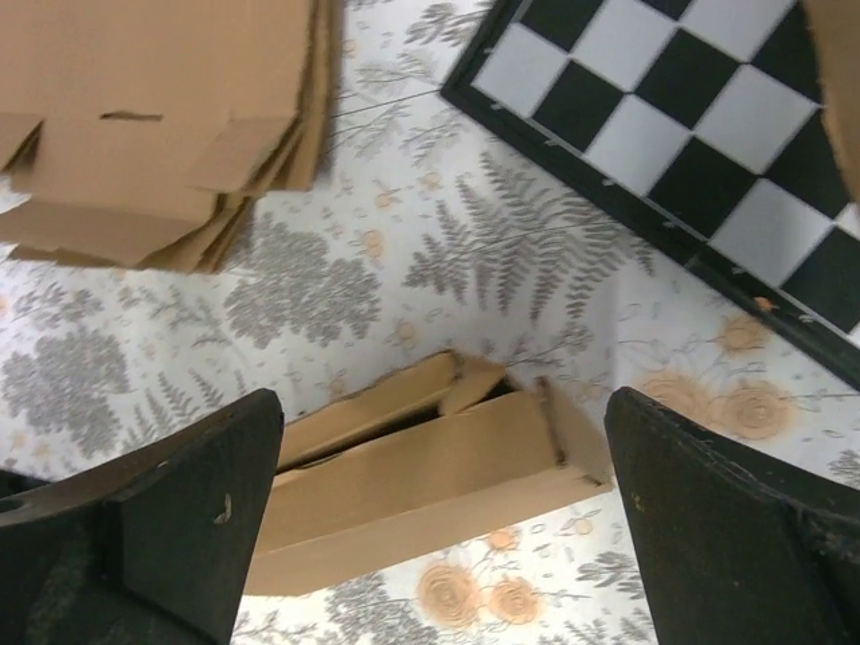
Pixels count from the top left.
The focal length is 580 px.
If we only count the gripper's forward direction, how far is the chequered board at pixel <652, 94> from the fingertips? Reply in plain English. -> Along the gripper's pointing direction, the chequered board lies ahead of the fingertips by 7.0 inches.
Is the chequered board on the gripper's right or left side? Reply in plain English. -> To line up with the chequered board, the gripper must shift right.
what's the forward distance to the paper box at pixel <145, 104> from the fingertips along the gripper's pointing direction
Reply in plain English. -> In the pointing direction, the distance still to close between the jaws and the paper box at pixel <145, 104> is 11.1 inches.
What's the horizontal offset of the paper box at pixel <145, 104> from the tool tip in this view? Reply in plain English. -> Measured sideways from the fingers, the position of the paper box at pixel <145, 104> is 7.9 inches to the left.
